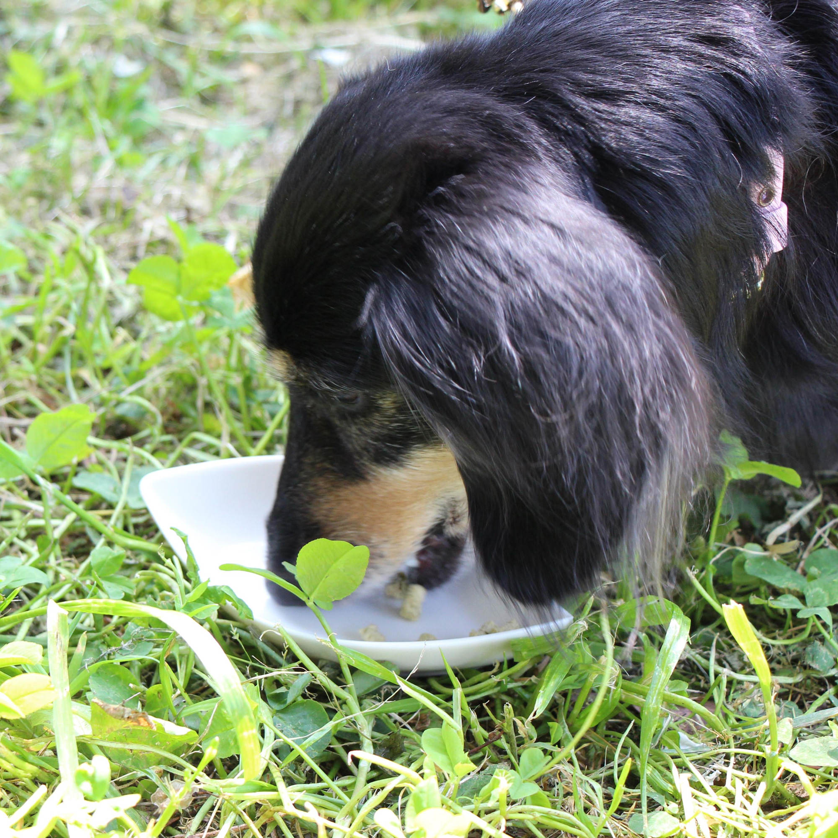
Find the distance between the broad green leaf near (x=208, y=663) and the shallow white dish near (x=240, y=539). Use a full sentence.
In the real scene, the broad green leaf near (x=208, y=663) and the shallow white dish near (x=240, y=539) are separated by 13.4 centimeters, point to point.
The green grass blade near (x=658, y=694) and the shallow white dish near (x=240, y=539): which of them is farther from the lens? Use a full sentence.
From the camera's viewpoint, the farther of the green grass blade near (x=658, y=694) and the shallow white dish near (x=240, y=539) is the shallow white dish.
